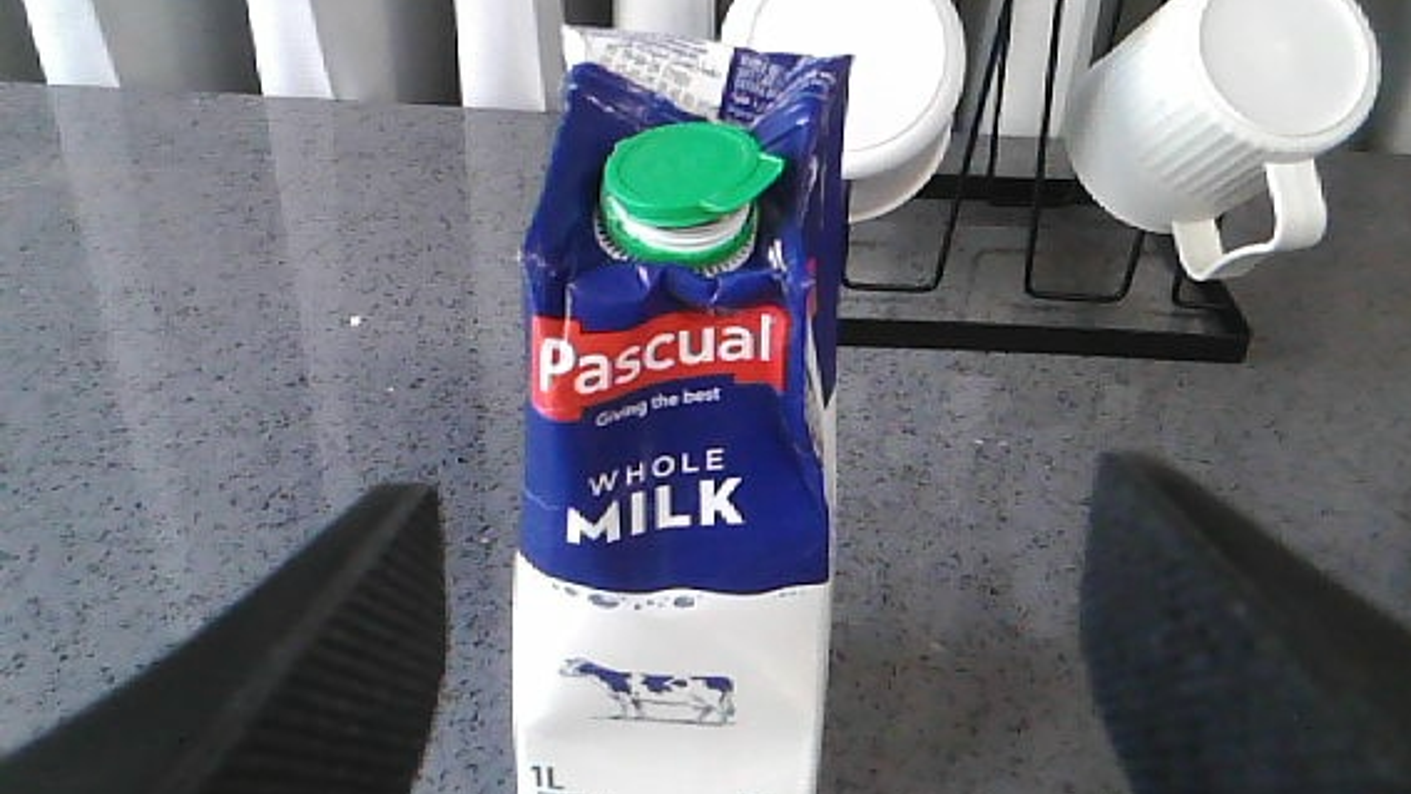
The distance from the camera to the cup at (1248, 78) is 16.5 in.
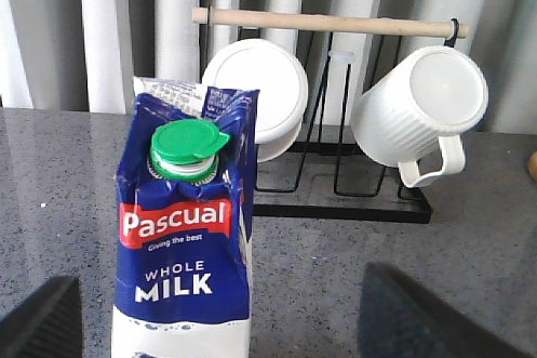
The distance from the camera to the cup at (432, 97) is 16.6 in.
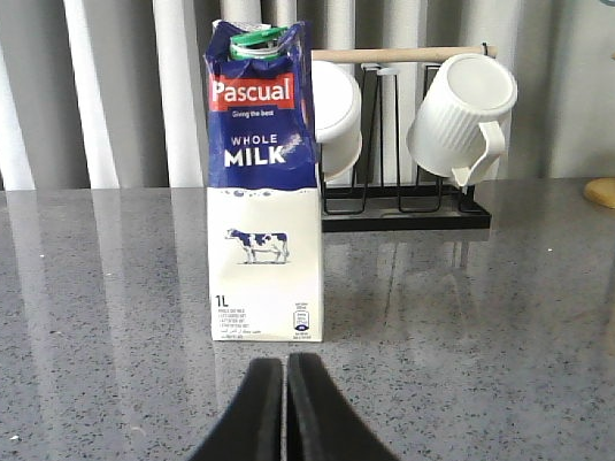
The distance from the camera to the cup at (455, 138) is 21.0 in.
